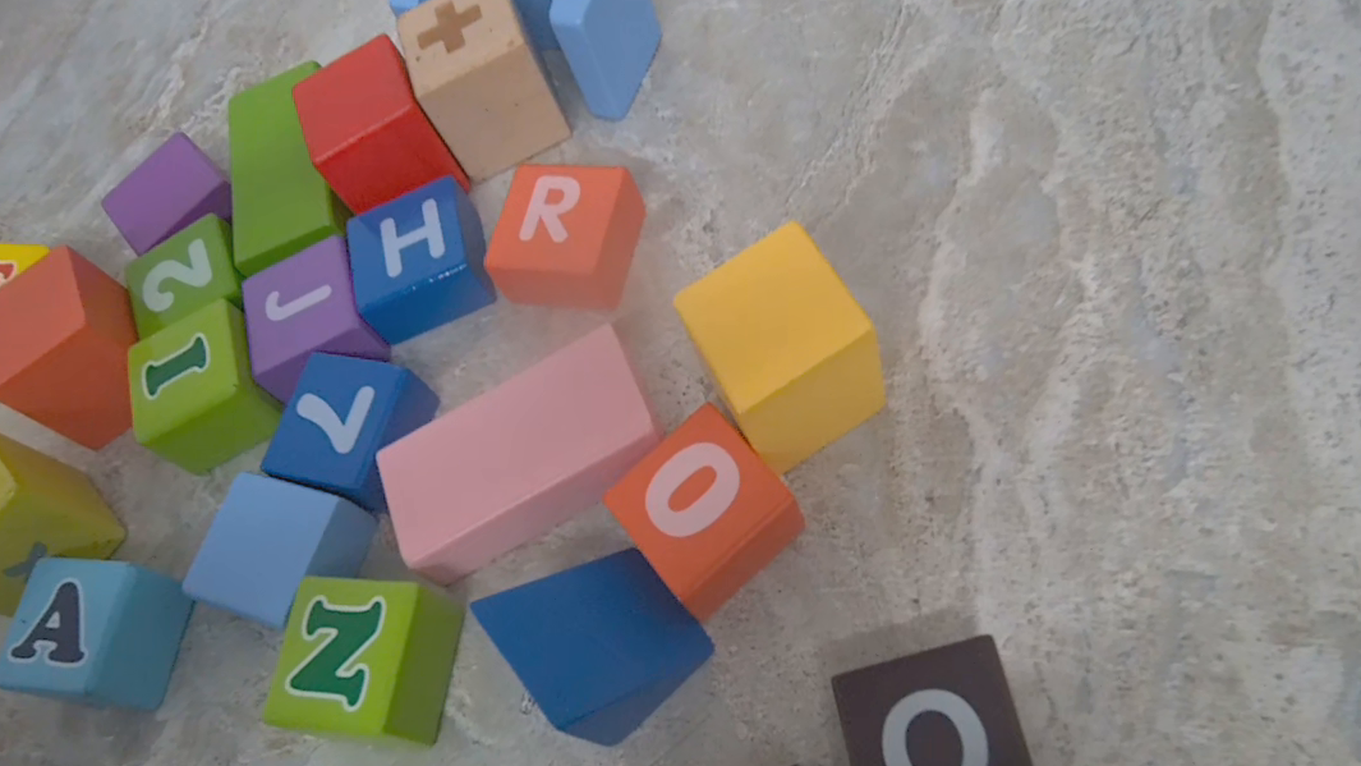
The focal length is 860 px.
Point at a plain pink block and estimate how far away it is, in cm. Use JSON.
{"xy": [520, 458], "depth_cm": 18.7}
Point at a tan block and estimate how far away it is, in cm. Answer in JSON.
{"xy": [486, 96], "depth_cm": 21.8}
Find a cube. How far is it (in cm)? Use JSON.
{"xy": [776, 320], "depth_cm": 16.7}
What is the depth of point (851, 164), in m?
0.214
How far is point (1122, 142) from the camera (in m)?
0.199
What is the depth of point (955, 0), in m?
0.225
